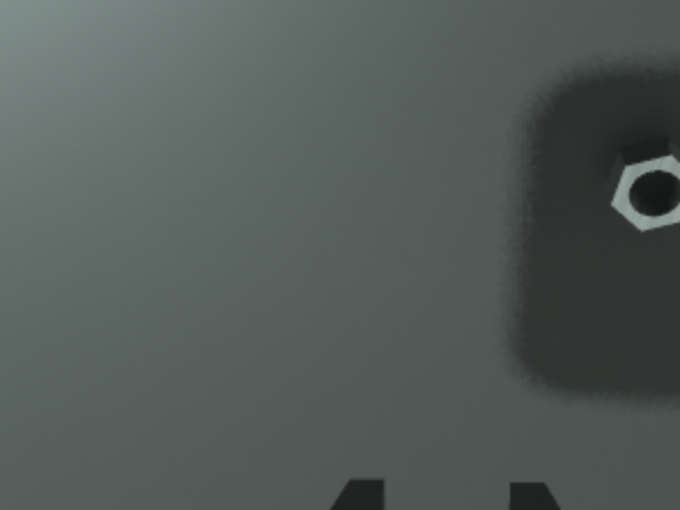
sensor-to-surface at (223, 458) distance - 24.4 cm
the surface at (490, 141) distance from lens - 20.0 cm
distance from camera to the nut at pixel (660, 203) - 20.1 cm
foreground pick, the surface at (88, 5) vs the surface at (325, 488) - the surface at (88, 5)
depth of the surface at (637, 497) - 24.3 cm
